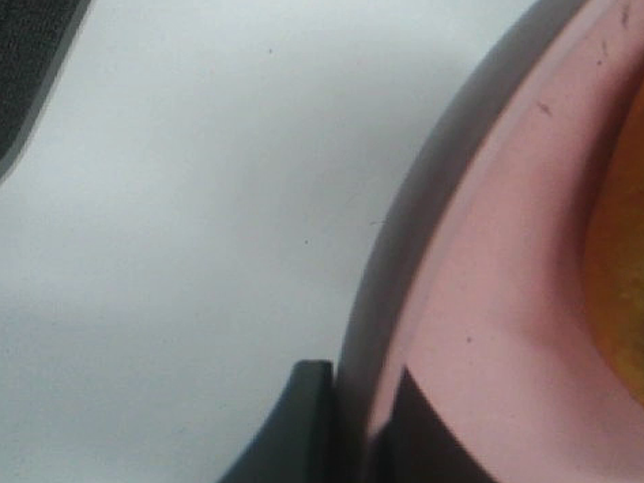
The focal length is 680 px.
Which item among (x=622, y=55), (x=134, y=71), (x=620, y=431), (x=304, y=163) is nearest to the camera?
(x=622, y=55)

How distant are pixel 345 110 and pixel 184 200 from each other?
0.071m

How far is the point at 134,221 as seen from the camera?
23.4cm

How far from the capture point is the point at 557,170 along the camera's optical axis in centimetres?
11.5

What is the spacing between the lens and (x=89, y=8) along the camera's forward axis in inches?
8.19

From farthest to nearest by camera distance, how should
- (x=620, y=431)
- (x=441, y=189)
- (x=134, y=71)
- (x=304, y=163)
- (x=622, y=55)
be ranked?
(x=304, y=163)
(x=134, y=71)
(x=620, y=431)
(x=622, y=55)
(x=441, y=189)

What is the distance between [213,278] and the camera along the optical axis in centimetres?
25.5

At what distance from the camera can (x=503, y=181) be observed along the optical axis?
10.9 centimetres

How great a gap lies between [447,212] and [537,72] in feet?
0.064

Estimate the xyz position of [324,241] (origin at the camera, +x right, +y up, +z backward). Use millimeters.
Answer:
(1, 0, -275)

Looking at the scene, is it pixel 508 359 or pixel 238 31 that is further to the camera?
pixel 238 31

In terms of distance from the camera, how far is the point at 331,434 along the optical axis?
0.323ft

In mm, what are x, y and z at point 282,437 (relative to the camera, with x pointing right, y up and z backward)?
(-5, -25, -89)

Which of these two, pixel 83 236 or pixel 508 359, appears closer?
pixel 508 359

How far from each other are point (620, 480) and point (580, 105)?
0.250 feet

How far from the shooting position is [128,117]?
22.3 centimetres

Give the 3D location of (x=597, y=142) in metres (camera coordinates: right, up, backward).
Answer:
(0.048, 0.017, -0.117)

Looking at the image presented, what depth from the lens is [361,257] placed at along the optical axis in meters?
0.287

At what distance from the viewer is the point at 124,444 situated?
25.8 cm

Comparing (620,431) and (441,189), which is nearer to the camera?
(441,189)

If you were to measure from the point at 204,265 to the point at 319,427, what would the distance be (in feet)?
0.548

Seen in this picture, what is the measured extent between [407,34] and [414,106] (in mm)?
29

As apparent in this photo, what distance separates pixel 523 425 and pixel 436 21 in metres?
0.189
